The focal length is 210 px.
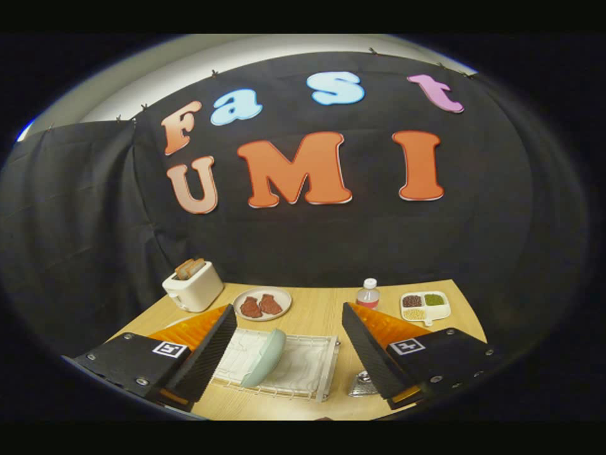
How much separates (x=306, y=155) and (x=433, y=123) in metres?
0.467

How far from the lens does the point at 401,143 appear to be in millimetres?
555

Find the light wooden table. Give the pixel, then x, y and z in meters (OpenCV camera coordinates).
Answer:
(315, 309), at (0.045, 0.305, 0.622)

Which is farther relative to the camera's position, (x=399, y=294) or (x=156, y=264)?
(x=156, y=264)

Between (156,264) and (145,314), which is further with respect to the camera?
(156,264)

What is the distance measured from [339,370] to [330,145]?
0.718 metres

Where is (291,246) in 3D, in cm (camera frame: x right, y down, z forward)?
(-4.4, 8.2, 79.4)

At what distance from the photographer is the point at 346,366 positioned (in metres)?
0.378

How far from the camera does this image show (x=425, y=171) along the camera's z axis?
1.880 ft

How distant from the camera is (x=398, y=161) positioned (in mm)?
582

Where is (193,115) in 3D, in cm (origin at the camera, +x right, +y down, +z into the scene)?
(-44.0, -54.7, 65.7)

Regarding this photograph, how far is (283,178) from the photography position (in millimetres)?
695

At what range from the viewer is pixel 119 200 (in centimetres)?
80.3

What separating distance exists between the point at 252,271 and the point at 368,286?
23.41 inches

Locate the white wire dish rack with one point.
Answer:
[308, 370]

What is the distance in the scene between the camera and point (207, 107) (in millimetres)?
631

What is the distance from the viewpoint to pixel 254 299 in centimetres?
68.8

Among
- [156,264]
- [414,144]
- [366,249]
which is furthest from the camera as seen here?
[156,264]

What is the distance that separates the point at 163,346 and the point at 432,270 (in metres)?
0.874
